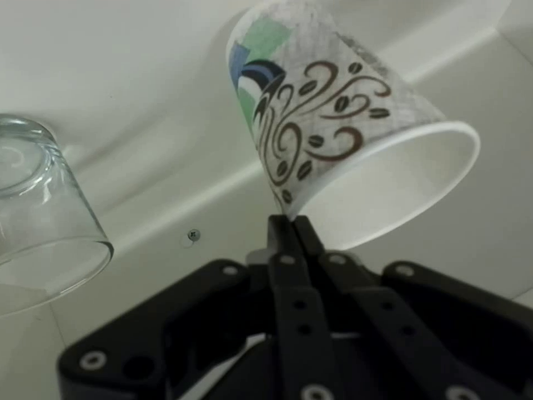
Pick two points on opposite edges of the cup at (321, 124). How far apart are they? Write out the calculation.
Actual size ≈ 13.2 cm
Endpoints: (227, 47), (425, 209)
Apparent size = √((425 − 227)² + (209 − 47)²) = 256 px
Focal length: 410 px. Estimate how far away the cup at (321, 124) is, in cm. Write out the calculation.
Distance from the camera = focal length × actual size / apparent size = 410 × 13.2 / 256 = 21.1 cm
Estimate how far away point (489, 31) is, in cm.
43.7
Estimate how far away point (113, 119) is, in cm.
26.1
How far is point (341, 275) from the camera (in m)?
0.12
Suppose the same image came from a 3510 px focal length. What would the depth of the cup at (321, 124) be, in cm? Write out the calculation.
Distance from the camera = focal length × actual size / apparent size = 3510 × 13.2 / 256 = 181.0 cm
